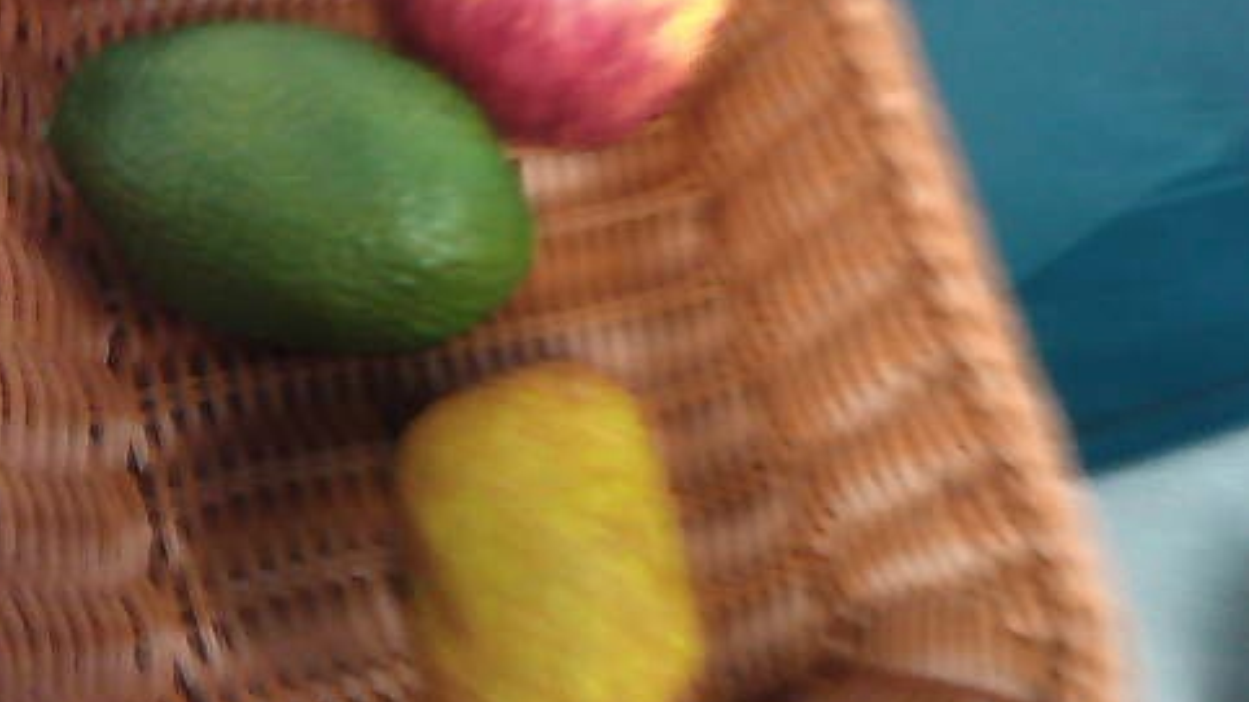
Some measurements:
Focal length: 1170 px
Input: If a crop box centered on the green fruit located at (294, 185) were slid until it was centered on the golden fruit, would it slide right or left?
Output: Right
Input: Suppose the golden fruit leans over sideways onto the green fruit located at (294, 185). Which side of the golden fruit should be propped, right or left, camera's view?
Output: Left
